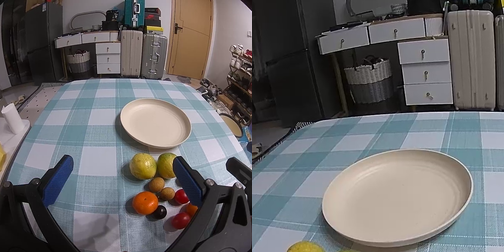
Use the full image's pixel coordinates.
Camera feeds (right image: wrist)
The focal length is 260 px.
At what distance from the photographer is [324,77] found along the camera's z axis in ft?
8.107

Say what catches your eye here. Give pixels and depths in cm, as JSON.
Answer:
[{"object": "cream plate", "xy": [397, 194], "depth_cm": 34.8}]

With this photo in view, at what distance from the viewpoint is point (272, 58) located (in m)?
2.489

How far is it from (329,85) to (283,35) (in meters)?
0.724

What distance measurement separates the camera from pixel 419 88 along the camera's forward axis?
202.6cm

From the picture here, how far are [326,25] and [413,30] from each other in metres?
1.103

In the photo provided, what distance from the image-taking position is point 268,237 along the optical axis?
31.9 cm

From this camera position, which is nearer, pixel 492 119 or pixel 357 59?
pixel 492 119

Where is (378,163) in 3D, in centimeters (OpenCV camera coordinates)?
(0.1, 6.3, 42.6)

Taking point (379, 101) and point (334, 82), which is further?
point (334, 82)

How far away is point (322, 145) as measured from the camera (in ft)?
1.909

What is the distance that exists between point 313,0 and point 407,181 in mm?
2520

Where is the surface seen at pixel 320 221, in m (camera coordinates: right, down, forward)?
(-0.083, 0.128, 0.333)

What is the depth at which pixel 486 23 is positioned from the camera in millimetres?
1627

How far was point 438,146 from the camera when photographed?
1.554ft

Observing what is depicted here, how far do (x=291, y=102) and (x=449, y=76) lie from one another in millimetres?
1584

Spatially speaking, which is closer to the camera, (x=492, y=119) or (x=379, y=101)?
(x=492, y=119)

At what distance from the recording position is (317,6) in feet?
7.869
